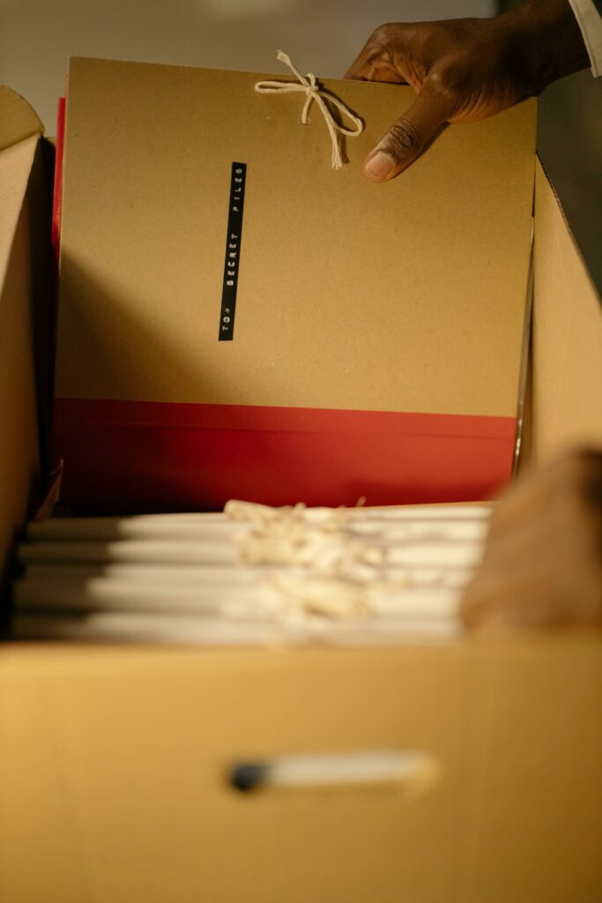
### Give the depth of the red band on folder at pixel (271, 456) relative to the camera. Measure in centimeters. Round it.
Depth: 68 cm.

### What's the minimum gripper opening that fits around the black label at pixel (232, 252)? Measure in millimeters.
About 8 mm, judging by the image.

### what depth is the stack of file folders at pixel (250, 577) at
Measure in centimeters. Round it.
Close to 53 cm.

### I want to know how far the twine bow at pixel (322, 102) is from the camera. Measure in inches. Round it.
Maybe 25 in.

